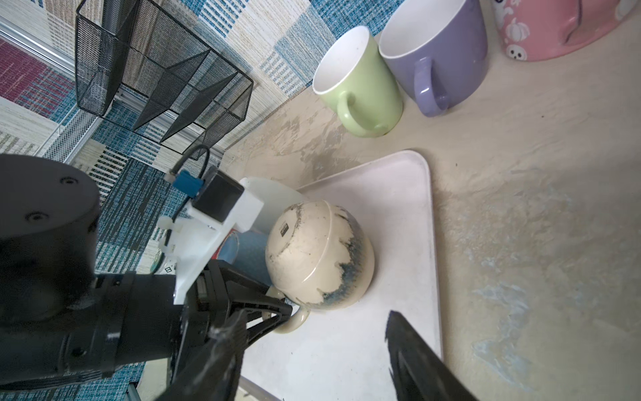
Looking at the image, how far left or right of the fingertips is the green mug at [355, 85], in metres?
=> 0.039m right
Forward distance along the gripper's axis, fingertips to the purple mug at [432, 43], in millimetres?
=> 165mm
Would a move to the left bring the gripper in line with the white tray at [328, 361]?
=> No
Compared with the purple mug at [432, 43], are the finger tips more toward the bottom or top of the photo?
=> Bottom
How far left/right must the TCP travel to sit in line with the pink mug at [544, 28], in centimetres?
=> 17.8cm right
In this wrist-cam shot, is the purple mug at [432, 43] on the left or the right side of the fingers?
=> Right
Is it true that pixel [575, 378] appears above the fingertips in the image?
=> No
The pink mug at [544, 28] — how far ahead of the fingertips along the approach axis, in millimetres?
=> 154mm
